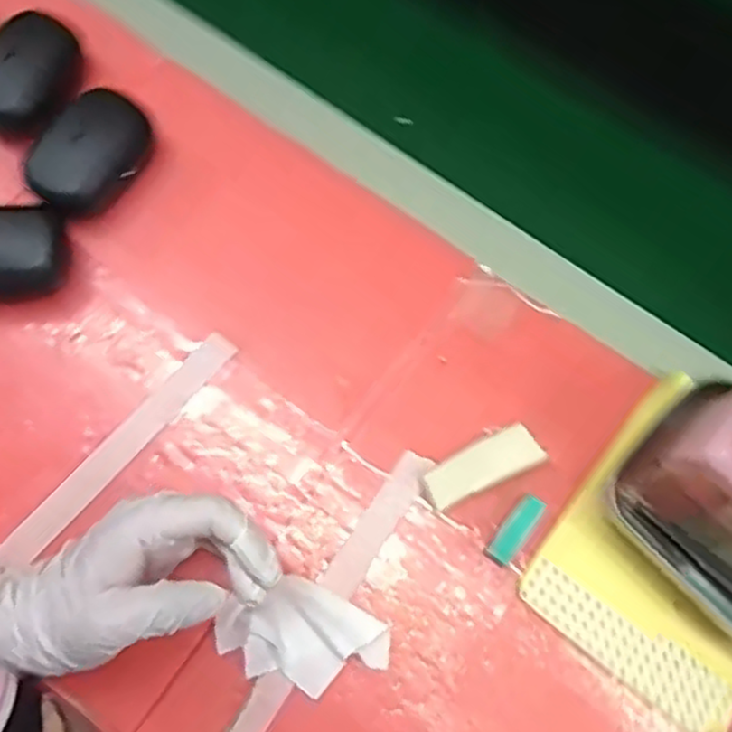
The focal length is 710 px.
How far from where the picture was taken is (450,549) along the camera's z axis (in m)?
0.394

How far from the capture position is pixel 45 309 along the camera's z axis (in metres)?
0.437

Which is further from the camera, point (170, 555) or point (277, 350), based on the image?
point (277, 350)

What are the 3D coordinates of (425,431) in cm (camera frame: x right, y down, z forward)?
(3.5, 3.8, 41.6)

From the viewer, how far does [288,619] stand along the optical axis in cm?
37.2

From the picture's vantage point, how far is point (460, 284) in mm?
438

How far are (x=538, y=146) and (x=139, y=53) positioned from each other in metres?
0.473

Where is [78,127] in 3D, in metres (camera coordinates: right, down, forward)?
(-0.176, -0.145, 0.433)

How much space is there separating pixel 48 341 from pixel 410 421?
0.224 meters

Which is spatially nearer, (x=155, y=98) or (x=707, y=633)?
(x=707, y=633)

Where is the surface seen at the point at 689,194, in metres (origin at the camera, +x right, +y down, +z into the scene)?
(0.365, -0.194, 0.803)

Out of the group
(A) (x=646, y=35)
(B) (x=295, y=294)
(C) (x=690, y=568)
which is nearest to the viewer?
(C) (x=690, y=568)

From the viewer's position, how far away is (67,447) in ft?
1.334

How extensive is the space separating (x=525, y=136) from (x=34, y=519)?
641 mm

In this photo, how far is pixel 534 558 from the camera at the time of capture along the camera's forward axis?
1.283 ft

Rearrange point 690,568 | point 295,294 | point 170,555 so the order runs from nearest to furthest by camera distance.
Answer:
1. point 170,555
2. point 690,568
3. point 295,294

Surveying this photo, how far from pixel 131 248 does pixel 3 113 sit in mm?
123

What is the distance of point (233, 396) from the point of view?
1.376 feet

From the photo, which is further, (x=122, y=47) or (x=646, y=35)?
(x=646, y=35)

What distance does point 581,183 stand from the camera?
82.0 cm

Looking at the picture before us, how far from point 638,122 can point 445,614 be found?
2.063 ft

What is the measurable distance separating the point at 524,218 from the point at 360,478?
526mm

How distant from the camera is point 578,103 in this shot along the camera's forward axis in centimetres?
78.6
